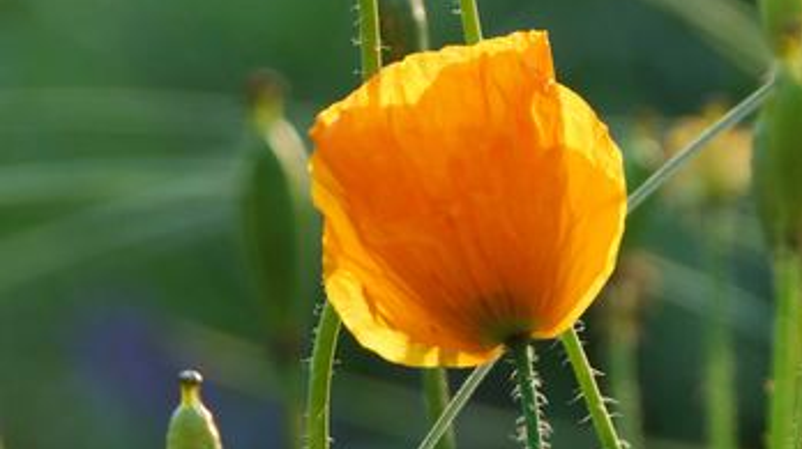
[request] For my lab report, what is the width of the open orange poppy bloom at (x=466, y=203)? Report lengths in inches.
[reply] Approximately 1.6 inches.
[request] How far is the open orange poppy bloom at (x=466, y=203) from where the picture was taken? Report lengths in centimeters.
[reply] 42.5 centimeters.
